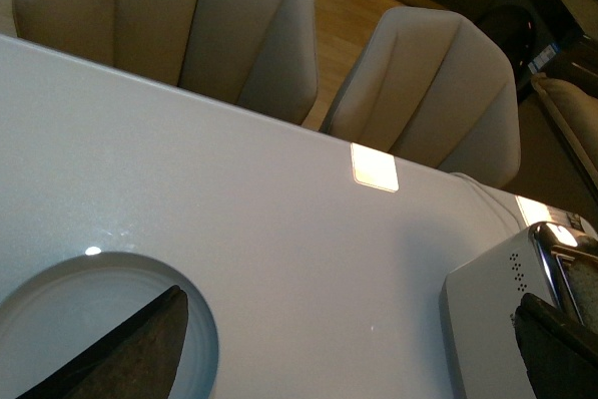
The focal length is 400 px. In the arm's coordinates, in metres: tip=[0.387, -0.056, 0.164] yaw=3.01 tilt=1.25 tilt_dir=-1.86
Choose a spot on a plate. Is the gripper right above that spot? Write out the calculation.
Plate: at (53, 320)
Going straight down, the gripper lands: below the image
Error right in the image ≈ -0.115 m
Error up in the image ≈ 0.114 m
Image right, in the arm's axes = (cos(yaw), sin(yaw)) = (cos(3.01), sin(3.01)) = (-0.991, 0.131)
Image up, in the arm's axes = (-sin(yaw), cos(yaw)) = (-0.131, -0.991)
Move = error right × image right + error up × image up = -0.115 × (-0.991, 0.131) + 0.114 × (-0.131, -0.991) = (0.099, -0.128) m
Goal = tip + move = (0.387, -0.056) + (0.099, -0.128) = (0.486, -0.184) m
Length of the move = √(0.099² + (-0.128)²) = 0.162 m
Lined up (within 0.02 m)? 0.162 ≥ 0.02, so no
